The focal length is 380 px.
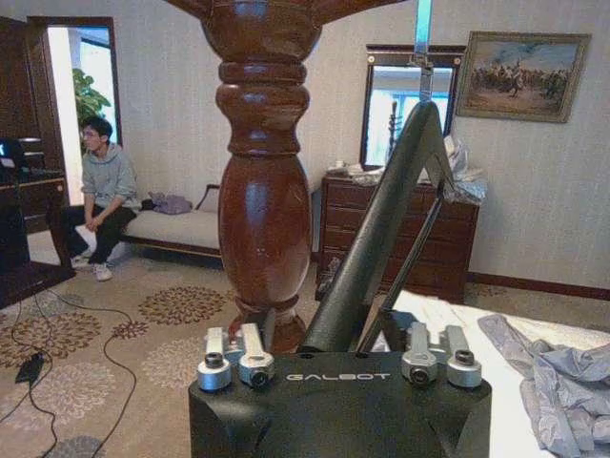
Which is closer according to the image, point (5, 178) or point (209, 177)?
point (5, 178)

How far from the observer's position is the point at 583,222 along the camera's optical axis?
2.998 m

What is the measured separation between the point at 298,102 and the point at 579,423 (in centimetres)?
97.6

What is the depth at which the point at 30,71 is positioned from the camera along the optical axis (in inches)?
138.87

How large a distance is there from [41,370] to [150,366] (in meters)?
0.524

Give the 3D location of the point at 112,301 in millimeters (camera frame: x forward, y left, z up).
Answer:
(2604, 1352, -467)

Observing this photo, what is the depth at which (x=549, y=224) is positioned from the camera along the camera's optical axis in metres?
3.059

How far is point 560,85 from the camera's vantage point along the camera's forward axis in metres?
2.786

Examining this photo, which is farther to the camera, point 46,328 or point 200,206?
point 200,206

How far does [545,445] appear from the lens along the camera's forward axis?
2.680 feet

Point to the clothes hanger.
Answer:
(381, 229)

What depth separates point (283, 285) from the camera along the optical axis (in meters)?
0.327

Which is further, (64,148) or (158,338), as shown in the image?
(64,148)

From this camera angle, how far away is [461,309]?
1.447 metres

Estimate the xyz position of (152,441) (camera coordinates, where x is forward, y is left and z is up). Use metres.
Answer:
(1.531, 0.632, -0.852)

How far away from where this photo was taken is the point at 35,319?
91.86 inches

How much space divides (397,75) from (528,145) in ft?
3.830

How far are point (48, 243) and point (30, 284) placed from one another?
89.0cm
